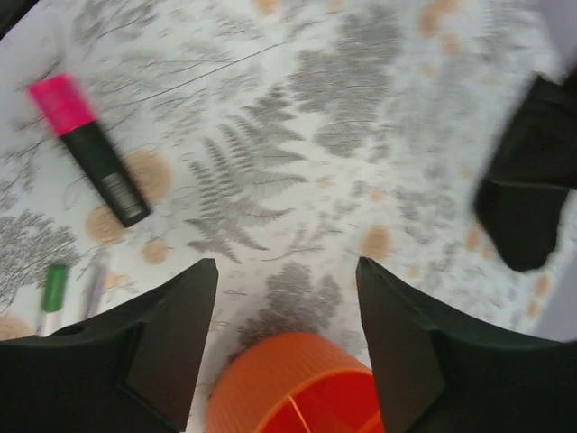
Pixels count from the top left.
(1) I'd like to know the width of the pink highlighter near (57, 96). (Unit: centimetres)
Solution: 2.3 centimeters.
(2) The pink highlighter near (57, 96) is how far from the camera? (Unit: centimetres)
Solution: 21.9 centimeters.
